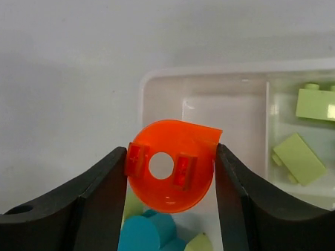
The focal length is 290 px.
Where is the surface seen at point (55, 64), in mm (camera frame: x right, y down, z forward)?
(-129, -70, 342)

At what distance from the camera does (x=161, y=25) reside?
11.10 inches

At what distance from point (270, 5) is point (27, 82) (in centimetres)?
28.9

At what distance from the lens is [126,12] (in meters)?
0.301

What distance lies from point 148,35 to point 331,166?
19.9cm

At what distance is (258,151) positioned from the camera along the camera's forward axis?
0.233 metres

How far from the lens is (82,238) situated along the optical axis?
8.1 cm

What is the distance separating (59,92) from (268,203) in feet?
1.004

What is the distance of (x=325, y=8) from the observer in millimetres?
218

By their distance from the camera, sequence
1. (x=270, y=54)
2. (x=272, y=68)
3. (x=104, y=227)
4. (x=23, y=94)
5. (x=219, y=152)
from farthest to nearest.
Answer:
(x=23, y=94) > (x=270, y=54) > (x=272, y=68) > (x=219, y=152) > (x=104, y=227)

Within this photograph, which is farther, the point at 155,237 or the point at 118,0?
the point at 118,0

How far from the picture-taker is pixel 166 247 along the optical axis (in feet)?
0.800

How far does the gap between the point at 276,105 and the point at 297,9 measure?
0.080 m

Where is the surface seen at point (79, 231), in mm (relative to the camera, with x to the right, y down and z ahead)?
(-23, 27, 77)

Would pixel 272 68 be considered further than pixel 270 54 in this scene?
No

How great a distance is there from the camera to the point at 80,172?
0.318 m

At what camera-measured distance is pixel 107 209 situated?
0.346ft
